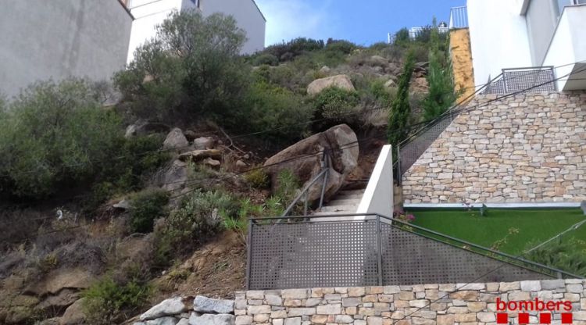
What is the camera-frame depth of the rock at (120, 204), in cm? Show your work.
Opposite edges: (112, 204), (130, 207)
Actual size parallel to the image plane ≈ 37.8 cm
Size in pixels = √((130 − 112)² + (207 − 204)²) = 18 px
Focal length ≈ 560 px
Distance = focal length × actual size / size in pixels = 560 × 37.8 / 18 = 1176.0 cm
